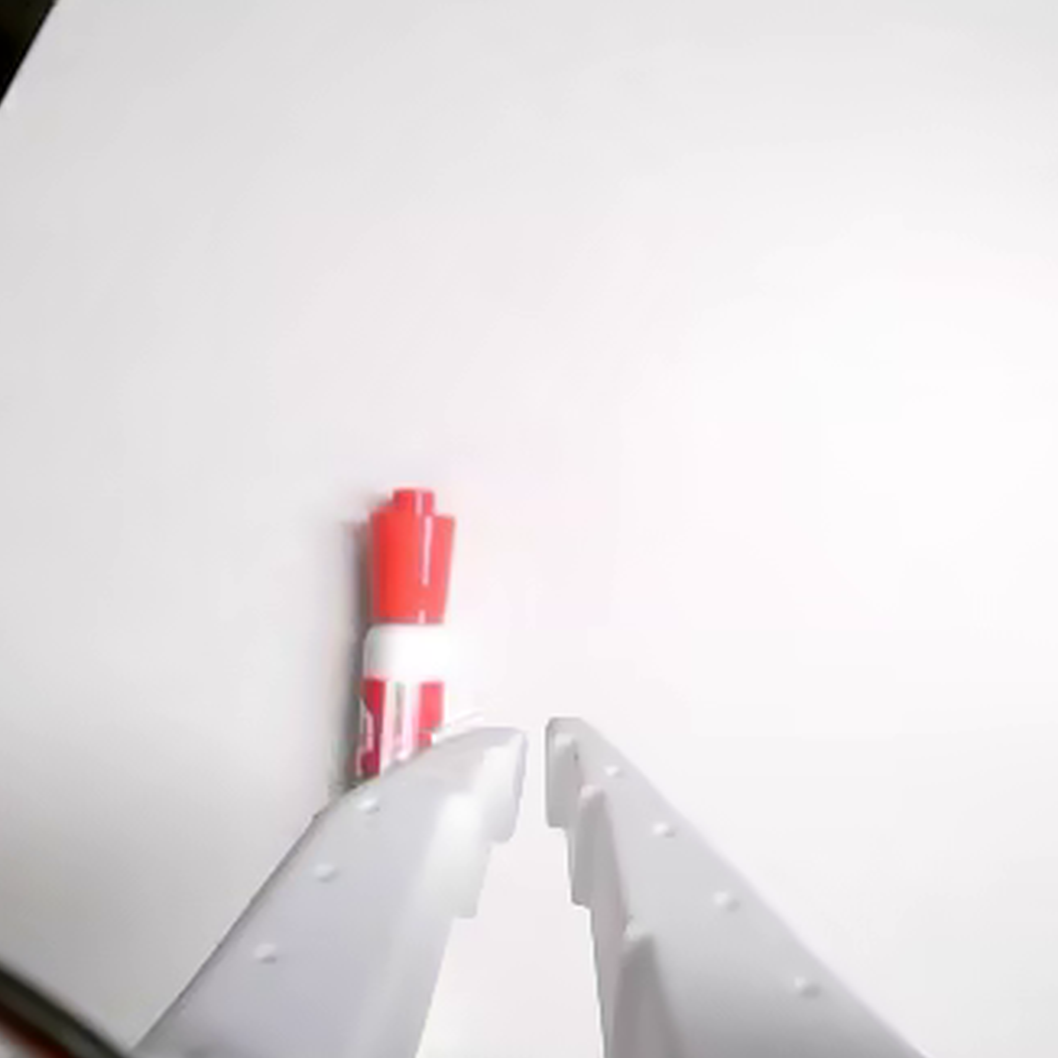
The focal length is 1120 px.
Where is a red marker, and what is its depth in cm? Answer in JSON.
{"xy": [407, 537], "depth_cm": 23.2}
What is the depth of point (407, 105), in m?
0.25
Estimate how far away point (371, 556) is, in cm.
24.4
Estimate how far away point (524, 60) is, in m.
0.25
